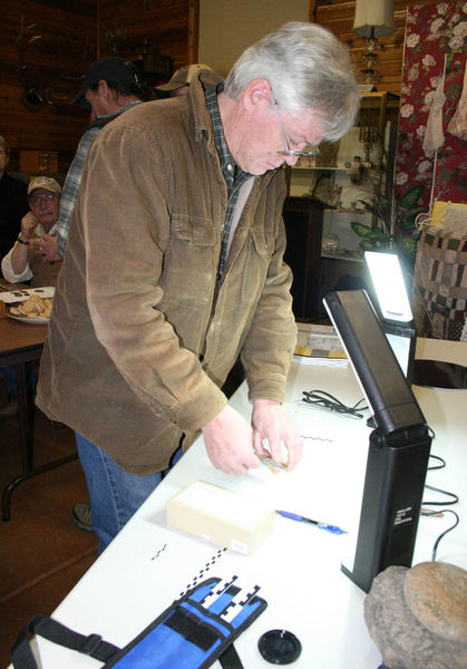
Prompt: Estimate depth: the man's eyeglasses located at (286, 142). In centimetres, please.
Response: Close to 166cm.

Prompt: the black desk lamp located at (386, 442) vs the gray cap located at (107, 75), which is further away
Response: Farther: the gray cap

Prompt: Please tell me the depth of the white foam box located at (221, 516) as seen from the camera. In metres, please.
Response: Estimated at 1.47m.

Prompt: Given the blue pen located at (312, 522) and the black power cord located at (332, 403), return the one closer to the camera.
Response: The blue pen, by the look of it.

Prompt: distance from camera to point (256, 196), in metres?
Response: The camera is 1.86m from point (256, 196).

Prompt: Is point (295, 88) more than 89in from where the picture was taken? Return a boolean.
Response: False

